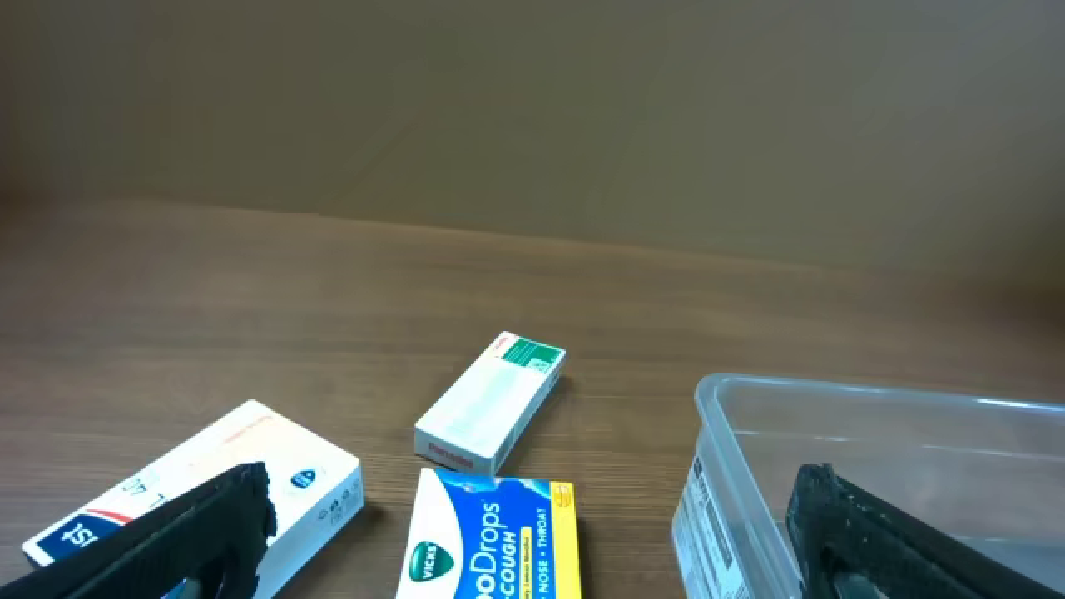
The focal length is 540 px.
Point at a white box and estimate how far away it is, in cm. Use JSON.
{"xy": [468, 431], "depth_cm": 30.5}
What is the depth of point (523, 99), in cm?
54.3
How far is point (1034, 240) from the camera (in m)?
0.662
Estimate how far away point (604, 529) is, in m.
0.288
